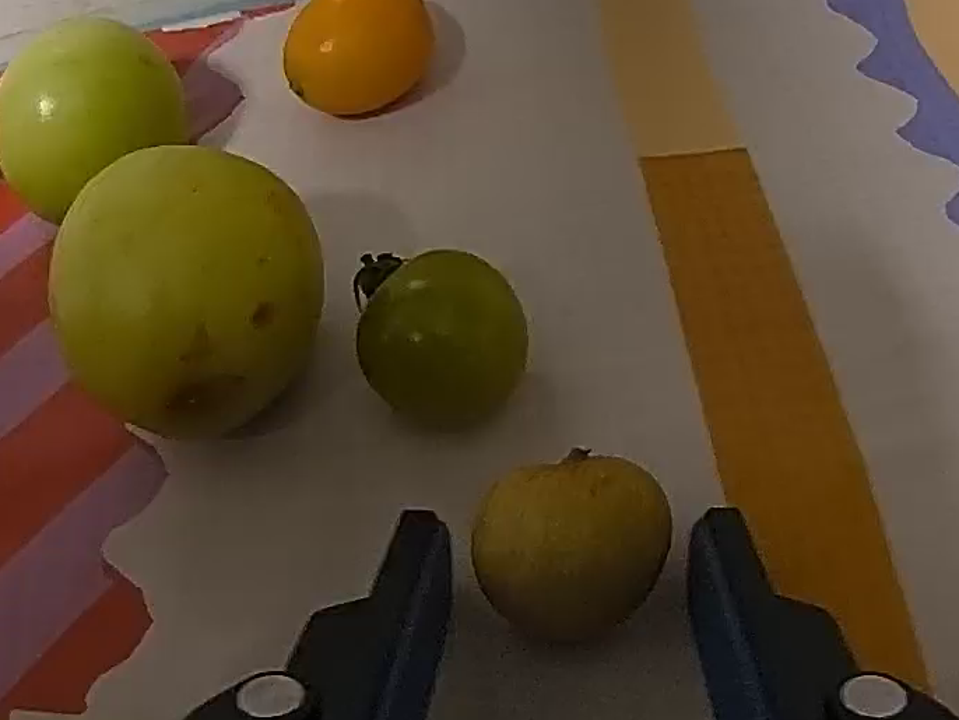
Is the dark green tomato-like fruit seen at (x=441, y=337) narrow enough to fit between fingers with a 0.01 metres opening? nope
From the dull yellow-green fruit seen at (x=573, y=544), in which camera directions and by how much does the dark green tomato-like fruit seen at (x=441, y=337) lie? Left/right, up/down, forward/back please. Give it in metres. left: 0.021 metres, up: 0.026 metres, forward: 0.025 metres
